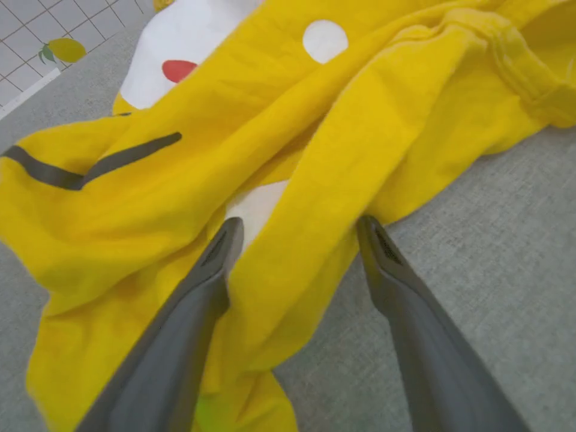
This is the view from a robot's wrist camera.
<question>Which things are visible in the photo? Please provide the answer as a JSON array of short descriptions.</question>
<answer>["yellow fabric item with white, red and black markings", "dark gripper fingers", "grey surface", "white area with a grid of lines and a yellow fruit design"]</answer>
<question>In this picture, how far from the camera is the spot at <75, 221>?</question>
<answer>10.7 centimetres</answer>
<question>What's the depth of the garment at <327, 149> in this frame?</question>
<answer>8.9 centimetres</answer>
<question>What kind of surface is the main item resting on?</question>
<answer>A plain grey surface</answer>
<question>Camera-to-spot at <372, 210> range?</question>
<answer>10.6 centimetres</answer>
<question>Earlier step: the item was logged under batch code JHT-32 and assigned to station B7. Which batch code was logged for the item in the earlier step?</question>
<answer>JHT-32</answer>
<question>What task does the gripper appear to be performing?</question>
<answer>Handling or folding a garment</answer>
